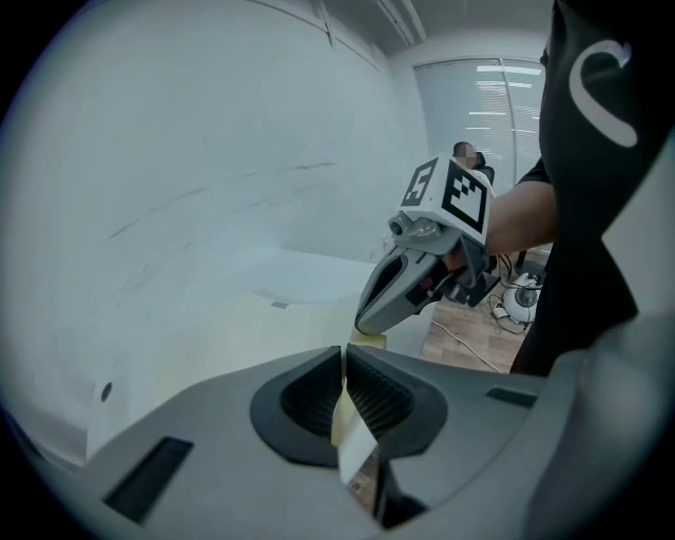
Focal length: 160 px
### Which one's nearer, point (378, 159) or point (199, 195)?
point (199, 195)

### nearer the camera? point (299, 277) or point (388, 139)
point (299, 277)

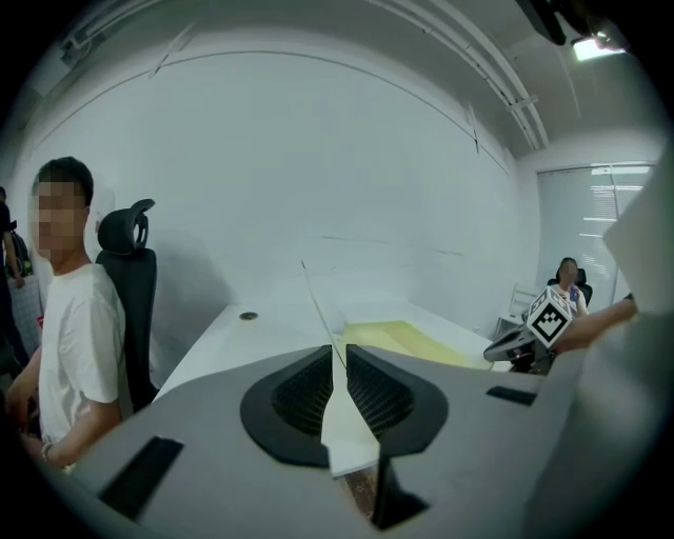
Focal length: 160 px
### Which one's nearer, point (390, 154) or point (431, 298)?
point (390, 154)

